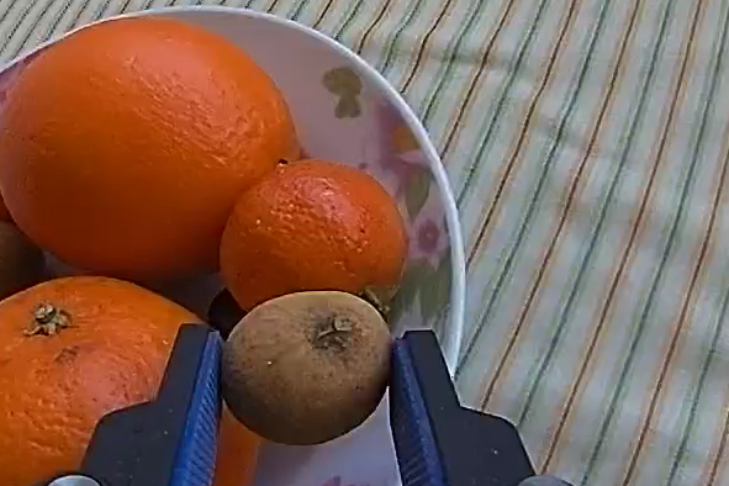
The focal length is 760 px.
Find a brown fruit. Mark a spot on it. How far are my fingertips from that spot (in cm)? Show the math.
Where the fingertips would meet: at (305, 370), depth ≈ 12.9 cm
Brown fruit: at (307, 368), depth ≈ 11.0 cm
Forward = object depth - fingertip depth = 11.0 - 12.9 = -1.9 cm
Right of the fingertips ≈ 0.0 cm
Down from the fingertips ≈ -0.6 cm
Straight-line distance = √(forward² + right² + down²) = √((-1.9)² + 0.0² + (-0.6)²) = 2.0 cm
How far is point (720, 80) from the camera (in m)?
0.190
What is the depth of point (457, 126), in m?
0.208
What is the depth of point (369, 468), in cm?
13.8
